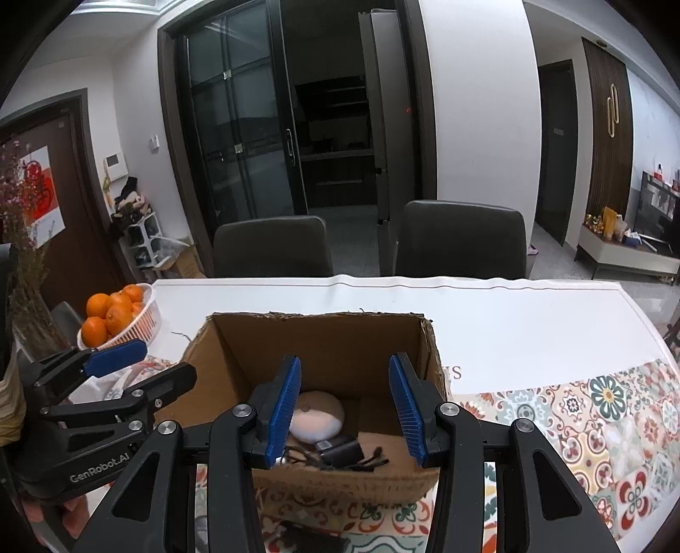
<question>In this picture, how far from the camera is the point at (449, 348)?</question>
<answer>382 millimeters</answer>
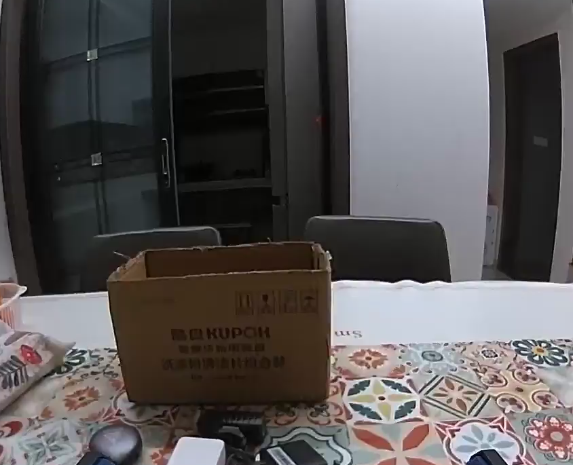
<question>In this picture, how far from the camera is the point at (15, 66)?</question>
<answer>1597 millimeters</answer>
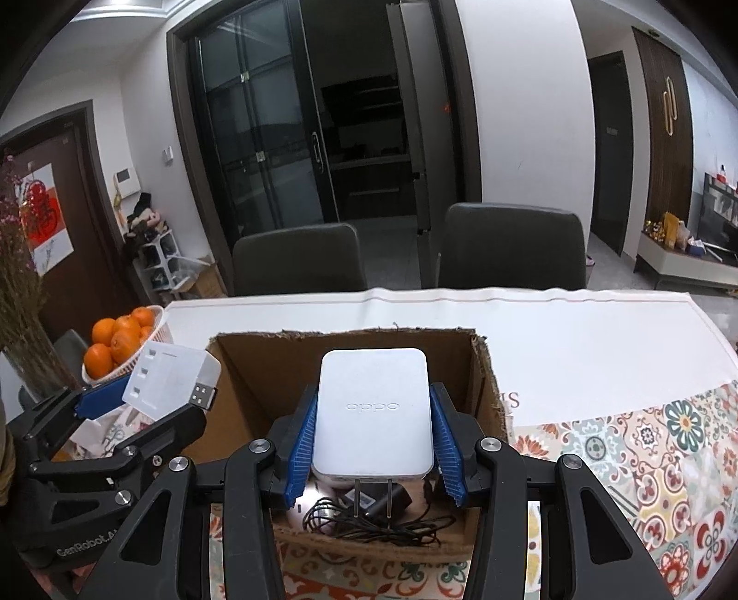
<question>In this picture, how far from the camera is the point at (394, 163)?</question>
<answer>2774 millimeters</answer>
